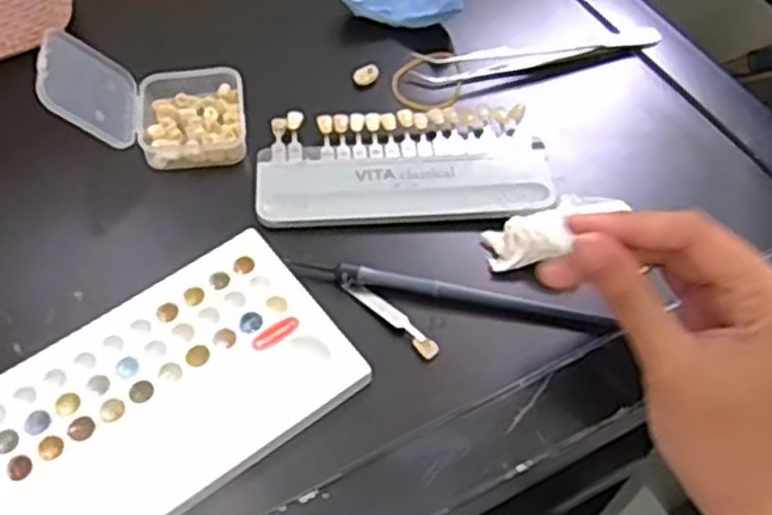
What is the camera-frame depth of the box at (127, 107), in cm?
41.6
